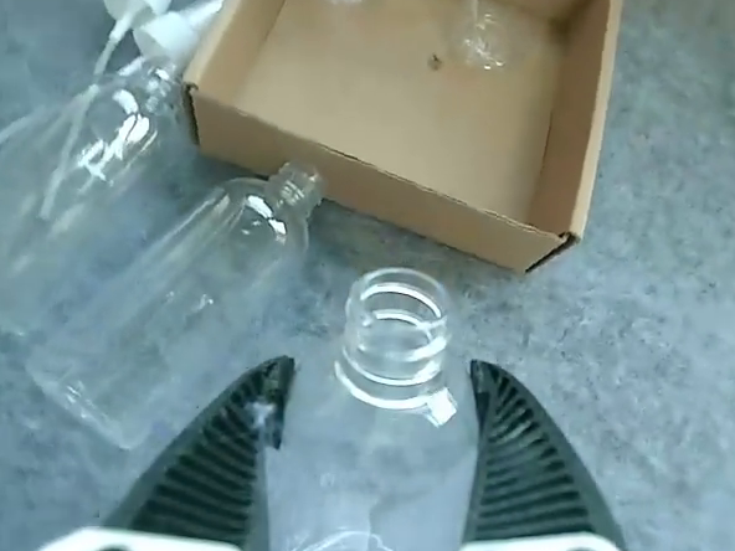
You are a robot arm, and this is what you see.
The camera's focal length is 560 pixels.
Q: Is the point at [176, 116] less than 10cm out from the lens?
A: No
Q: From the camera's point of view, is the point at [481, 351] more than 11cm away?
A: Yes
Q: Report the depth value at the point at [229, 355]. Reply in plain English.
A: Its depth is about 20.8cm.
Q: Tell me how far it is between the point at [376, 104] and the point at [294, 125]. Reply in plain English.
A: About 4.0cm, straight-line.
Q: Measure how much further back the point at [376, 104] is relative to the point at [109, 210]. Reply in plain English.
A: The point at [376, 104] is farther by 3.8cm.
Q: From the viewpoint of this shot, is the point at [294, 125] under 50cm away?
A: Yes
